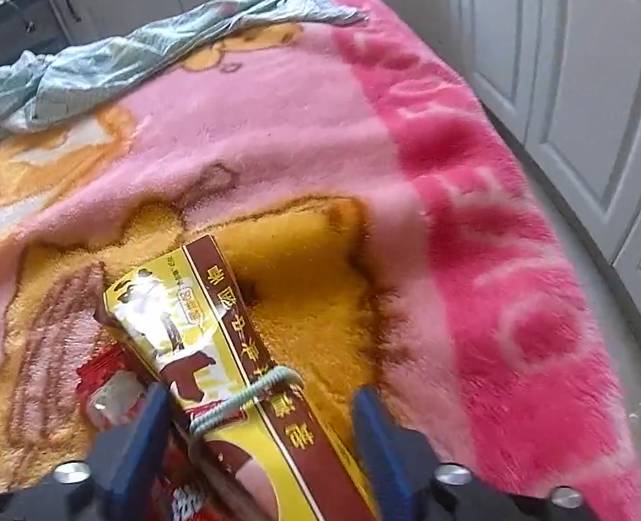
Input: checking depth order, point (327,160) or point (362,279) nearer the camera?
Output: point (362,279)
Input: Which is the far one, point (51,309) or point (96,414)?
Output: point (51,309)
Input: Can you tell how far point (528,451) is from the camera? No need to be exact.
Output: about 113 millimeters
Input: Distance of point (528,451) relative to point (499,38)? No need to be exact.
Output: about 1088 millimeters
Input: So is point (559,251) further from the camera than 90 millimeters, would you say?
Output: yes
